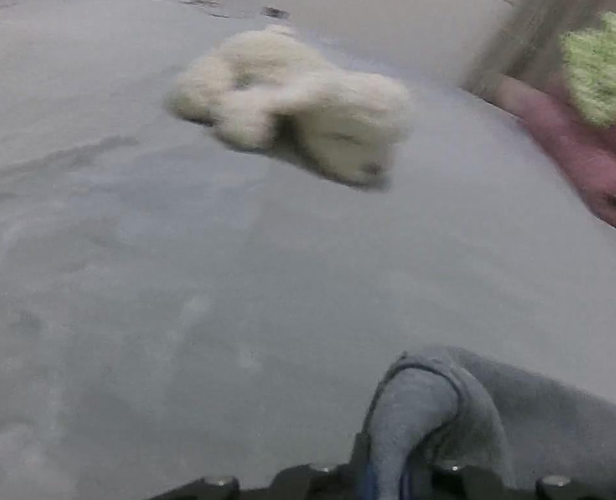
Q: Tell me the distance from the viewpoint to the surface at (184, 310).
a) 55.2 cm b) 28.8 cm
A: b
Q: Distance of the white plush dog at (299, 101) from the lens?
a) 48.5 cm b) 23.1 cm
A: a
Q: So how far away from us is the surface at (397, 354) in this picture?
a) 32.1 cm b) 57.7 cm
A: a
Q: Estimate depth: the grey bedspread at (66, 237).
a) 14.4 cm b) 30.3 cm
A: b
Q: From the surface at (397, 354), how far is the white plush dog at (299, 101)?
a) 28.7 cm b) 17.3 cm c) 47.4 cm d) 10.5 cm
A: a
Q: Pick the nearer of the surface at (39, 497) and the surface at (103, 112).
a) the surface at (103, 112) b) the surface at (39, 497)
A: b
